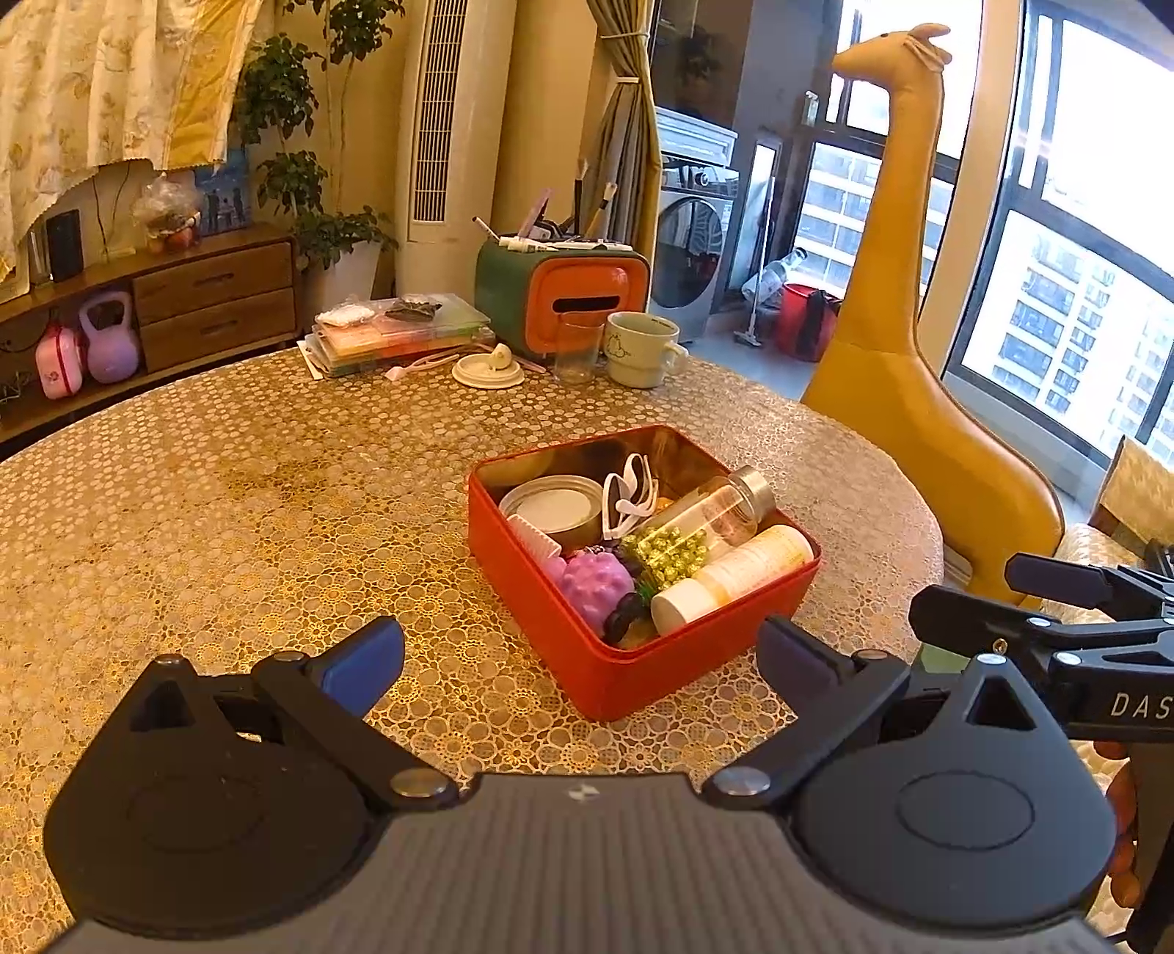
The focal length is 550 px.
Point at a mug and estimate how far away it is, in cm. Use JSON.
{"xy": [642, 348], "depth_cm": 62.0}
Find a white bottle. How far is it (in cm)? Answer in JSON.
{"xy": [734, 576], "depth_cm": 31.5}
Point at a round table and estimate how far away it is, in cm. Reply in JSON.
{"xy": [220, 499], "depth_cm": 39.6}
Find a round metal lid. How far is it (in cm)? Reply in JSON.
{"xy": [554, 506], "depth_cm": 38.9}
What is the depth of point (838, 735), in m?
0.066
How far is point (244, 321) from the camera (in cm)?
135.2
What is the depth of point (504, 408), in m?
0.576
